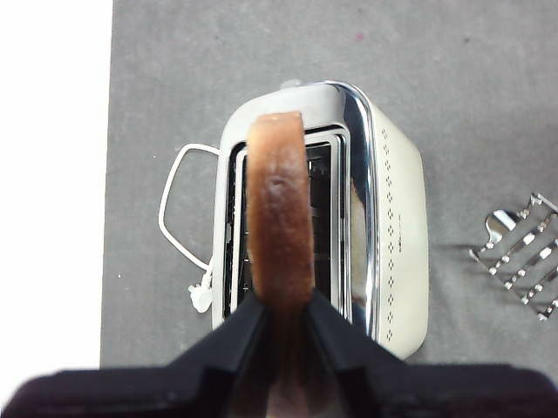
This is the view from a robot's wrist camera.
Tell me if pixel (132,142) is nearer to the camera than 50 centimetres. Yes or no? no
Between pixel (419,40) and pixel (220,264), what's closest to the camera? pixel (220,264)
Need the farther of pixel (404,177) and pixel (46,91) from the camera. pixel (46,91)
I'd like the distance from the camera to pixel (402,253). No need to be exact. Write numbers in words. thirty-four centimetres
What's the depth to pixel (175,311)? No need to be exact. Write numbers in words. sixty-four centimetres
distance pixel (220,264) and pixel (175,311)
No need to be exact. Write numbers in words. thirty-two centimetres
